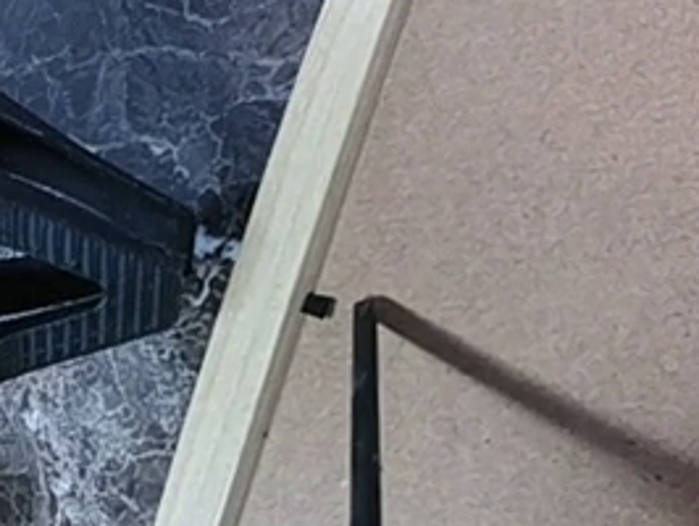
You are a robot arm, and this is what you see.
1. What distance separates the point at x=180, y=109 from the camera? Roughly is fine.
24 centimeters.
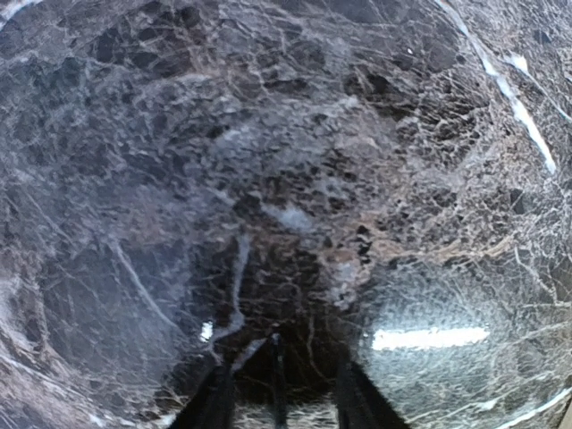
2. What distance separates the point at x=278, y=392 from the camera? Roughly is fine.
10 centimeters.
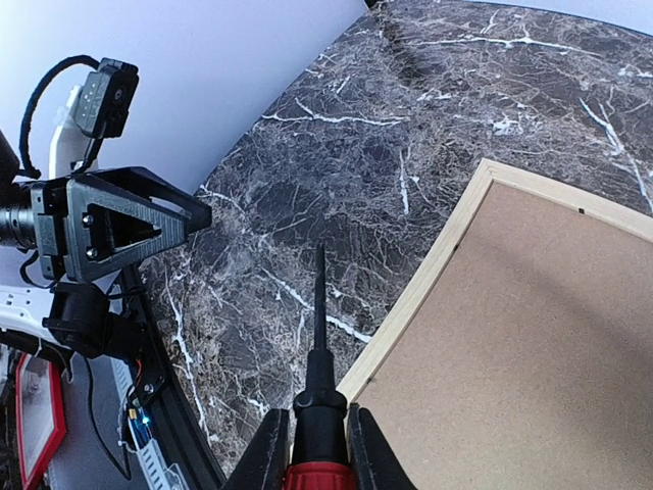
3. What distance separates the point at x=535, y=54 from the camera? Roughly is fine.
32 centimeters.
